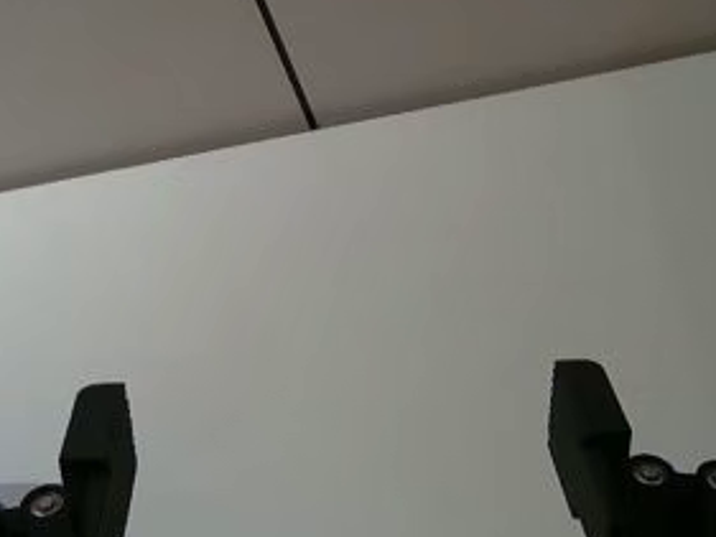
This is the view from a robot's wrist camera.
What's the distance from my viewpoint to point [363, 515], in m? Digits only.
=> 0.375
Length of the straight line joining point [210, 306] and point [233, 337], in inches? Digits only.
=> 0.9
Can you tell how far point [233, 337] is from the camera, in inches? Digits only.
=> 17.6
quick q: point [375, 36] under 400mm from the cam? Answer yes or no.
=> no
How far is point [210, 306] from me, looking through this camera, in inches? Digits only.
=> 18.2
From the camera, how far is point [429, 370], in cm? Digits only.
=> 40.7
